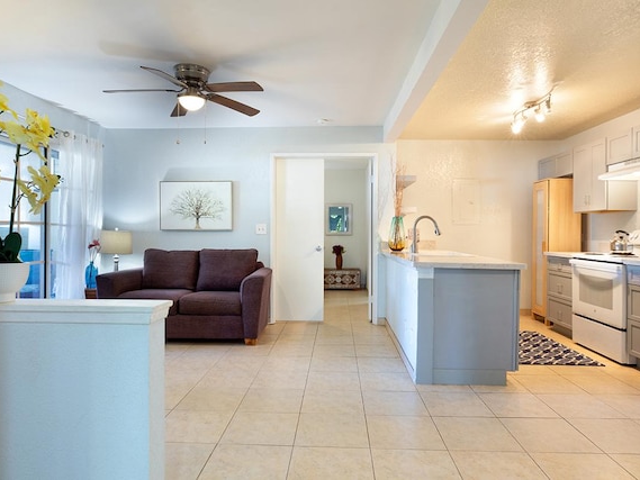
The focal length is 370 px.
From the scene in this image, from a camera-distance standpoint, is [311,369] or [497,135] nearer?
[311,369]

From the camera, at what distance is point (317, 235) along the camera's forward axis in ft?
14.7

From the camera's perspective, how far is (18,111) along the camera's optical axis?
10.9ft

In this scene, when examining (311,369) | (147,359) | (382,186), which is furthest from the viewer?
(382,186)

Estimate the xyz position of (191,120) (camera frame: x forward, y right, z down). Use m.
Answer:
(4.17, -1.46, -1.36)

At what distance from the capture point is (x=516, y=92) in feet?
10.6

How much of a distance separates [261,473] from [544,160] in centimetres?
482

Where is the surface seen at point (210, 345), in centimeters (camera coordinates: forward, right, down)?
(356, -106, 103)

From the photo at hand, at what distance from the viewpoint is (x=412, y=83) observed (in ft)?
9.01

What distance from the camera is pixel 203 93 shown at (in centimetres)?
279

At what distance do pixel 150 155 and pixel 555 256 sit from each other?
4896 millimetres

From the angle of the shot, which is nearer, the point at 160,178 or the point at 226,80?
the point at 226,80

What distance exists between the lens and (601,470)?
5.44ft

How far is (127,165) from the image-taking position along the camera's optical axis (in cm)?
448

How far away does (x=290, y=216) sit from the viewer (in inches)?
177

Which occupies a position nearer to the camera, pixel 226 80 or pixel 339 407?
pixel 339 407

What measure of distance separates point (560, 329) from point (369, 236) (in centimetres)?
237

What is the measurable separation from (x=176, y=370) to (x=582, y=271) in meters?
3.80

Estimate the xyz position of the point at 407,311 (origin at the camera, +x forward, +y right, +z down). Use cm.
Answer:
(295, 71, 58)

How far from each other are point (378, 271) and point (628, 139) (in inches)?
107

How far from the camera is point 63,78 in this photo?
303 cm

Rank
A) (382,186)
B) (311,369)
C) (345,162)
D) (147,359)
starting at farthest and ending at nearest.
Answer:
(345,162)
(382,186)
(311,369)
(147,359)

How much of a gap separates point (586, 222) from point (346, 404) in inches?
153
